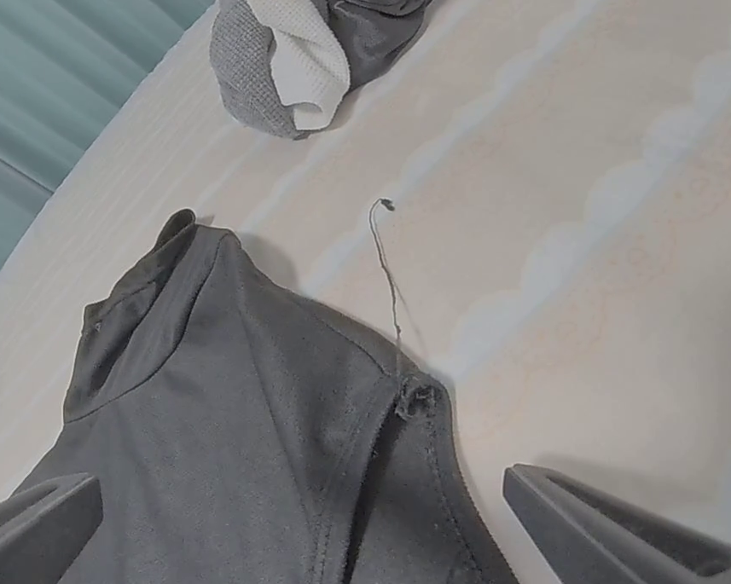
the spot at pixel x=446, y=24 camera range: 23 cm.
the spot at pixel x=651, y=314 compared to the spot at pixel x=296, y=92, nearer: The spot at pixel x=651, y=314.
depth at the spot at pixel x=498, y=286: 14 cm.
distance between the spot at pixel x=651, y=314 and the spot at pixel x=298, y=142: 22 cm.
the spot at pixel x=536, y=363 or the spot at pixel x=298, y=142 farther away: The spot at pixel x=298, y=142.
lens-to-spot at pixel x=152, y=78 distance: 94 cm.
